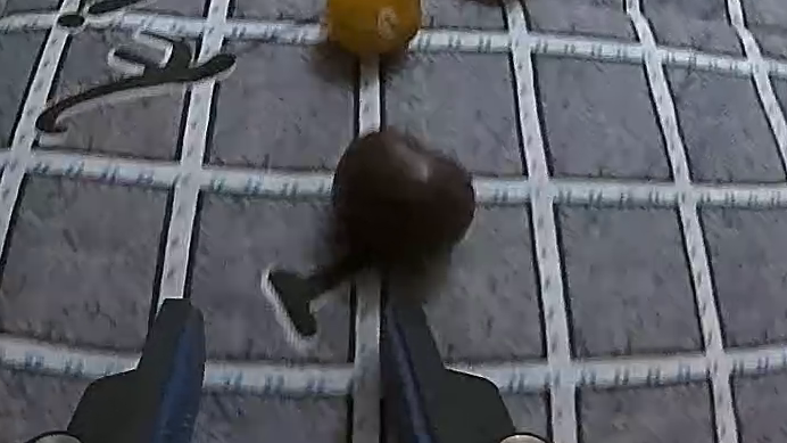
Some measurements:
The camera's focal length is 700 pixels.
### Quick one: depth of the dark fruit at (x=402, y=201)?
0.132m.

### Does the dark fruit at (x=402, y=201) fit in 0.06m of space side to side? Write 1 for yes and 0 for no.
1

